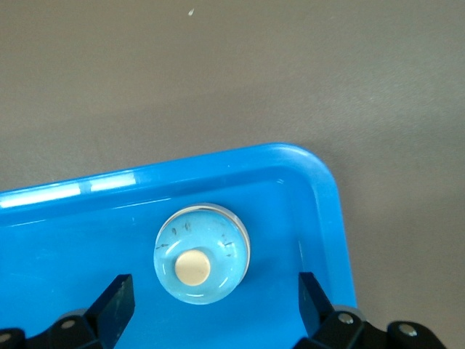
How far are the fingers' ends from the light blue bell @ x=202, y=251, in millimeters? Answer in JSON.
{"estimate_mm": 19}
